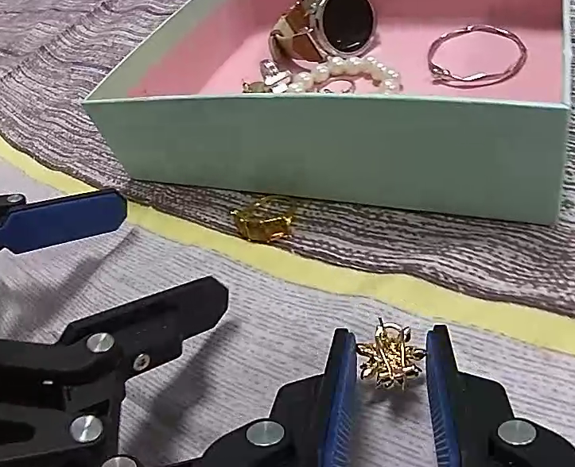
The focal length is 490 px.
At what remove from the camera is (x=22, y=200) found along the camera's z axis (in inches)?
6.93

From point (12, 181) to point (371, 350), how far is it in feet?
0.83

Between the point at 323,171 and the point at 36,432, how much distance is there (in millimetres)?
124

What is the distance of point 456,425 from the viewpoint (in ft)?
0.26

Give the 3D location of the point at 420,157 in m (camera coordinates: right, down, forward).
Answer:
(0.041, -0.023, 0.145)

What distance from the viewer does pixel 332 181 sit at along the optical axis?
173 mm

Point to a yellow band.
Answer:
(554,317)

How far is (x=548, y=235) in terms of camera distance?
14.2cm

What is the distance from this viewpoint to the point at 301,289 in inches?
6.40

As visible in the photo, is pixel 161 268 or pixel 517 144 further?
pixel 161 268

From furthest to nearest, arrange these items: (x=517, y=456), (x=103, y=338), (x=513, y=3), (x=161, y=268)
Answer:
(x=513, y=3) → (x=161, y=268) → (x=103, y=338) → (x=517, y=456)

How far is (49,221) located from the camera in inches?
7.02

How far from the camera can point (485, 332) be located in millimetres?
130

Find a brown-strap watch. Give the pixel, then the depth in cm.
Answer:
(336, 23), 23.4 cm

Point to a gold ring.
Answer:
(262, 219)

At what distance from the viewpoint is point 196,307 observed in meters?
0.14

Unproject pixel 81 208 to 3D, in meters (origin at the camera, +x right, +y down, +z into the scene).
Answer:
(-0.085, -0.009, 0.187)

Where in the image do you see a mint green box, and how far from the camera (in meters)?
[332,150], 0.160 meters

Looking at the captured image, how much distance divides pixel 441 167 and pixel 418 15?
0.15 m

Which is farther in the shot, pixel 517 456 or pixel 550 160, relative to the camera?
pixel 550 160

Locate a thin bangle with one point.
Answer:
(479, 55)

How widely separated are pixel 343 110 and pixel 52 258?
0.512ft

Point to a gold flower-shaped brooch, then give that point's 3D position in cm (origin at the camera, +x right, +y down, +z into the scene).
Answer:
(389, 357), at (2.6, 3.3, 12.4)
